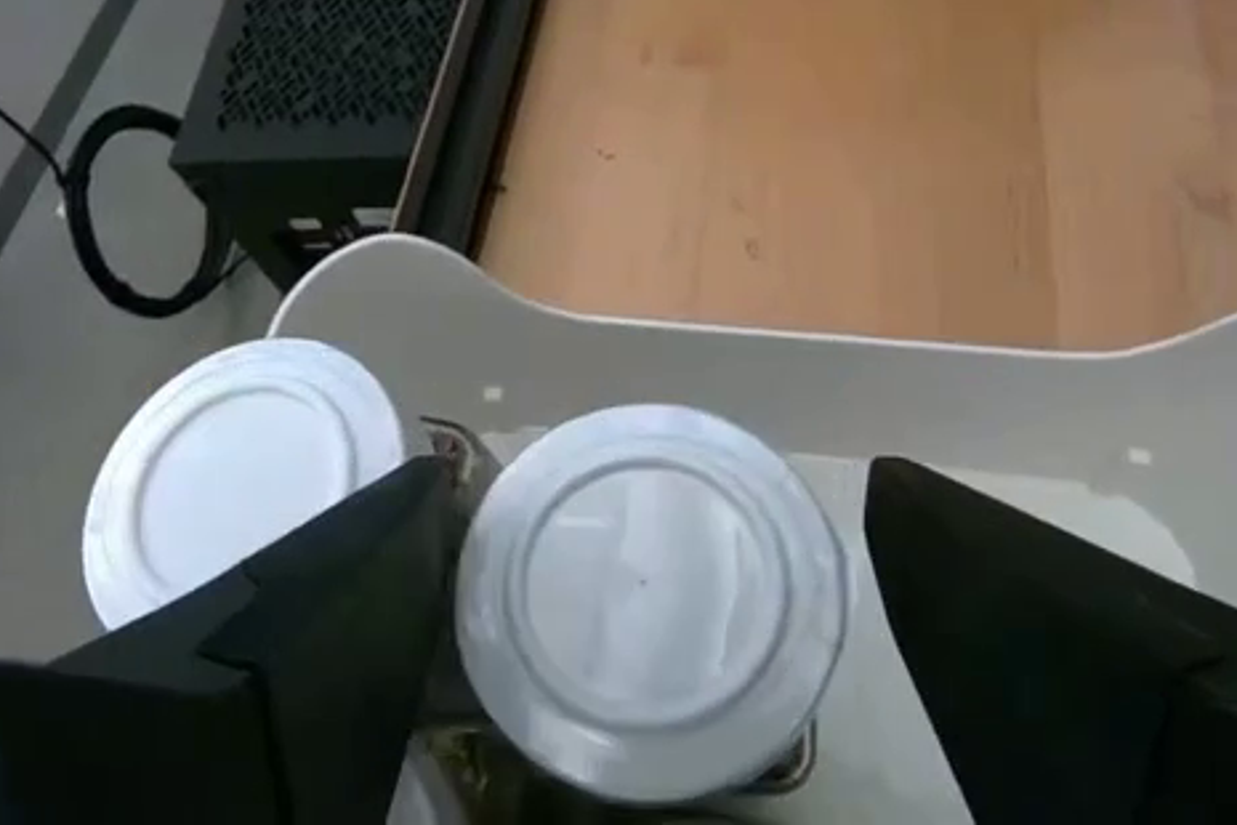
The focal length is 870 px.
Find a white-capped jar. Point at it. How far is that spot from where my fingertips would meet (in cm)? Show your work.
Where the fingertips would meet: pixel (664, 505), depth ≈ 11.0 cm
White-capped jar: pixel (650, 565), depth ≈ 8.8 cm
Forward = object depth - fingertip depth = 8.8 - 11.0 = -2.2 cm
Right of the fingertips ≈ -0.3 cm
Down from the fingertips ≈ 0.3 cm
Distance = √(forward² + right² + down²) = √((-2.2)² + (-0.3)² + 0.3²) = 2.2 cm
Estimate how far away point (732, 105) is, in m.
0.266
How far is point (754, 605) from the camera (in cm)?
8.5
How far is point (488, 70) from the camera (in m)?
0.265
